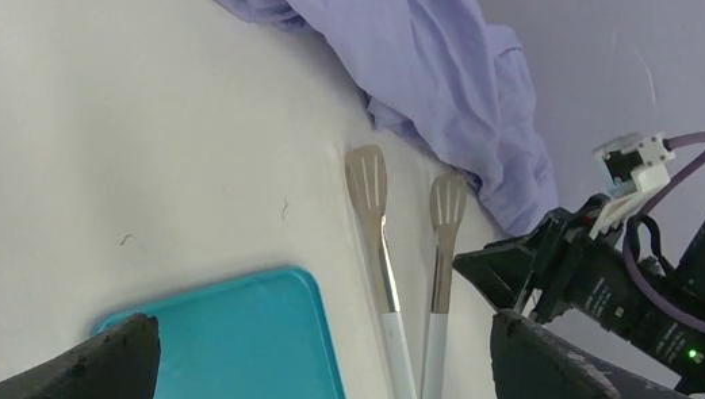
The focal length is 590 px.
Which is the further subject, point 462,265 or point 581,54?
point 581,54

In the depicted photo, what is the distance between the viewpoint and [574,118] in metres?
0.766

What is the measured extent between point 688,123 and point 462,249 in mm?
302

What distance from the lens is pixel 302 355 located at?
17.28 inches

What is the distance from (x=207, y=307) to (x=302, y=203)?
0.126 metres

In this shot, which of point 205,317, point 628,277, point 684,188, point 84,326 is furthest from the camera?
point 684,188

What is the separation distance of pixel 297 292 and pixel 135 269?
13.2 cm

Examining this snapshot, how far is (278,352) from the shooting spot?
0.424 meters

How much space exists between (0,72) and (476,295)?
491mm

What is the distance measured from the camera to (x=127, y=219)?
0.364 meters

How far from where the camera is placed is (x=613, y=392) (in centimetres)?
9.0

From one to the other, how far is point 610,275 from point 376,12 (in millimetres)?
266

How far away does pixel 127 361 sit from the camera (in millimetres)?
121

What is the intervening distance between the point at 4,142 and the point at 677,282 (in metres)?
0.441

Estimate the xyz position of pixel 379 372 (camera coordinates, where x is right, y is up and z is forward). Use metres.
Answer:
(0.023, -0.151, 0.500)

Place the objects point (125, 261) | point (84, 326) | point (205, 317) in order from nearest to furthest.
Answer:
1. point (84, 326)
2. point (125, 261)
3. point (205, 317)

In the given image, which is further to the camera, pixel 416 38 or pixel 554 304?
pixel 416 38

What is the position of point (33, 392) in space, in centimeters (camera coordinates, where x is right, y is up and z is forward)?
(-5.1, -3.1, 8.8)

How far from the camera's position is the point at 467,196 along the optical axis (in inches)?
26.17

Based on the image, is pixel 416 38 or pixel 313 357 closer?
pixel 313 357

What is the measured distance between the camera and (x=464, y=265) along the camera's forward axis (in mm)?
518

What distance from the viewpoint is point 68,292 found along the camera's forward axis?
32.7cm

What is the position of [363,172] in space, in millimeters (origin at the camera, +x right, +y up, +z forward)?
(9, 23, 540)
